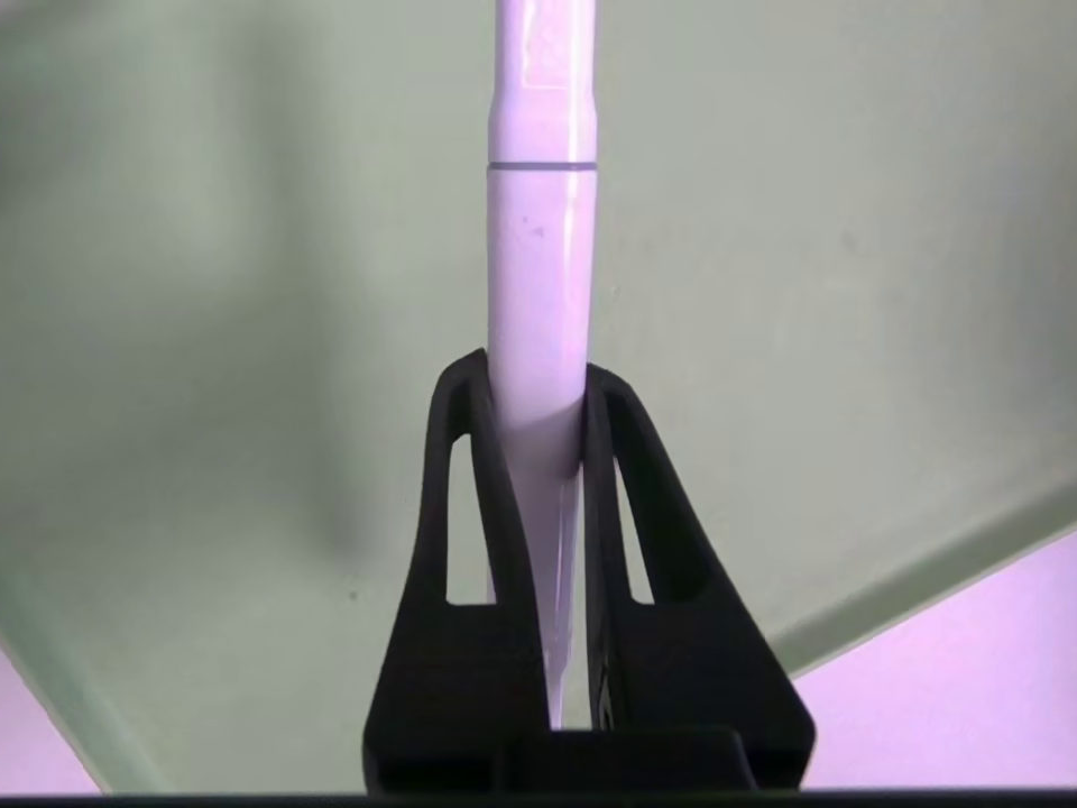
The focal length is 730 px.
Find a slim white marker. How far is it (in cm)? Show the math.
Pixel: (541, 259)
Edge pixels: (489, 361), (586, 361)
Apparent size = 586 − 489 = 97 px
Real size ≈ 1.5 cm
Depth = focal length × real size / apparent size = 730 × 1.5 / 97 = 11.3 cm
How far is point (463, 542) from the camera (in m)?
0.220
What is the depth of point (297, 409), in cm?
20.9
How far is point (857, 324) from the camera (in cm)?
22.3
